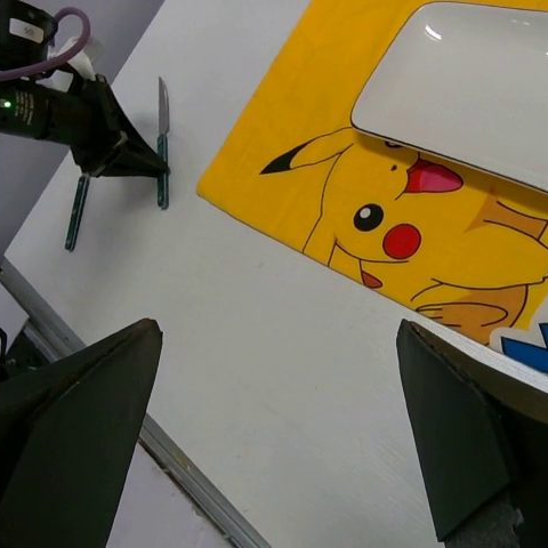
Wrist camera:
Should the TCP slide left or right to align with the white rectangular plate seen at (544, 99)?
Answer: right
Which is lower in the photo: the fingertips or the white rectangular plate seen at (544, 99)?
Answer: the fingertips
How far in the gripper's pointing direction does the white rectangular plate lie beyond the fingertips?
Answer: 276 mm
